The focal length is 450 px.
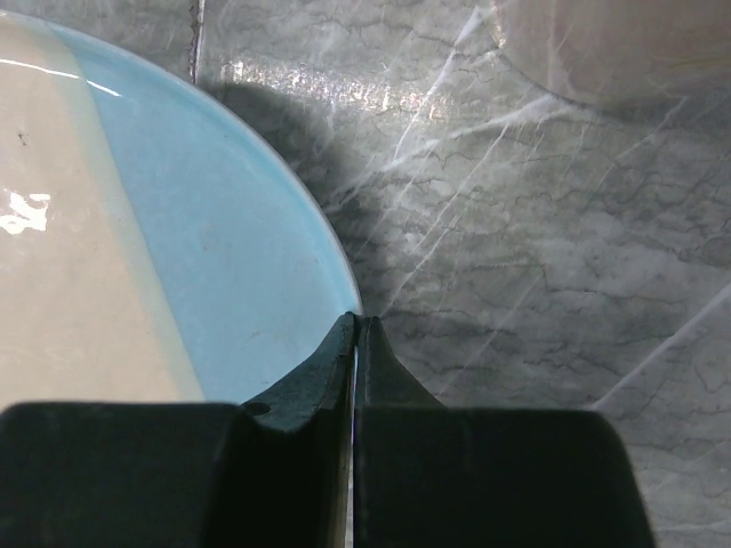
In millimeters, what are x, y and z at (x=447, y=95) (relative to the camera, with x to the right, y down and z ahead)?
(22, -54, 137)

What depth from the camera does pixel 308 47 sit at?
14.5cm

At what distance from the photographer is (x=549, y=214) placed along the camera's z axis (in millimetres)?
137

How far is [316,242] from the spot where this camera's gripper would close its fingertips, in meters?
0.031

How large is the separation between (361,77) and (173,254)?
0.092m

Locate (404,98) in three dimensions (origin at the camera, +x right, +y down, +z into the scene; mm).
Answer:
(10, -54, 141)

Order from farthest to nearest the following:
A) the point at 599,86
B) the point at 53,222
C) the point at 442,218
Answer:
the point at 53,222 > the point at 442,218 > the point at 599,86

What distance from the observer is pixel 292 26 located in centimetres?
14.5

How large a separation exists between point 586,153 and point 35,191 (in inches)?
8.06

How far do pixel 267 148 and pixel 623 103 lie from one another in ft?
0.344

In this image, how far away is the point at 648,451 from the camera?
0.147 m

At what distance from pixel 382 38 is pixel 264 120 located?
48 millimetres

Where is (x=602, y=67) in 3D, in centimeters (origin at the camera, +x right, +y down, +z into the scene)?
(6.3, -5.6, 12.2)

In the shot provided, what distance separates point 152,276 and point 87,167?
1.90 inches

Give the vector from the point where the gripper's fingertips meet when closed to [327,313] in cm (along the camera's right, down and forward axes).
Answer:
(-1.1, -0.4, 0.5)

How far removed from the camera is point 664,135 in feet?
0.407

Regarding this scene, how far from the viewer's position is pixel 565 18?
0.398 feet

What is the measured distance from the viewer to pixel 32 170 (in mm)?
178

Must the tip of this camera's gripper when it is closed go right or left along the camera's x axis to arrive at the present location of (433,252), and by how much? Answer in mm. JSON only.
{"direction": "right", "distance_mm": 25}

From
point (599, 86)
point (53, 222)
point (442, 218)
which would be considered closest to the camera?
point (599, 86)

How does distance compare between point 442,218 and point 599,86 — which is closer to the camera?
point 599,86

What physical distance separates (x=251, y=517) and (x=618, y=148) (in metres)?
0.133

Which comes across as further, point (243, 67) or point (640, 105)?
point (243, 67)

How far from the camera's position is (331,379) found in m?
0.092

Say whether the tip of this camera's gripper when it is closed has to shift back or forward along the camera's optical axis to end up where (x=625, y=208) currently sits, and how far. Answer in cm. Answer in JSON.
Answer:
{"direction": "back", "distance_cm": 1.8}

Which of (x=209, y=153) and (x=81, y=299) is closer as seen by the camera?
(x=209, y=153)

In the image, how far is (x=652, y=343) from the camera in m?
0.138
